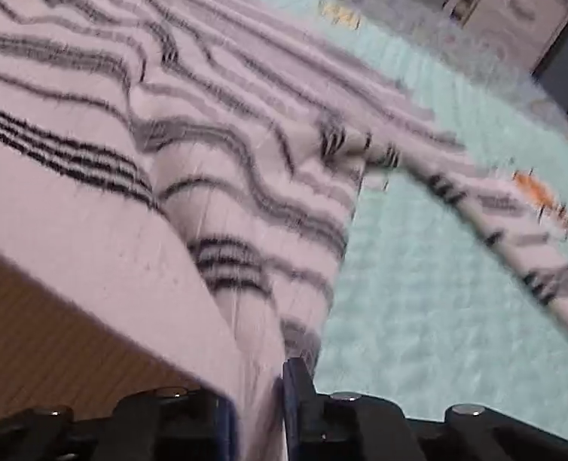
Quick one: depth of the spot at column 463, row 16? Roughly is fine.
roughly 231 cm
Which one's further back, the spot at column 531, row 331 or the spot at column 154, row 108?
the spot at column 531, row 331
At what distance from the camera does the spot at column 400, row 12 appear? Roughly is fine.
roughly 119 cm
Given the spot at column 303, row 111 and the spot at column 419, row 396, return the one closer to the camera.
the spot at column 419, row 396
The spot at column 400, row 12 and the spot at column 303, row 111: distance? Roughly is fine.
roughly 93 cm
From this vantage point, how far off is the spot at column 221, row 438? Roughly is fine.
roughly 9 cm
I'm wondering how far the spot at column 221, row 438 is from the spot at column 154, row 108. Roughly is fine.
roughly 22 cm
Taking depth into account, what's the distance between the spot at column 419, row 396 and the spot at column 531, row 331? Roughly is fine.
roughly 14 cm
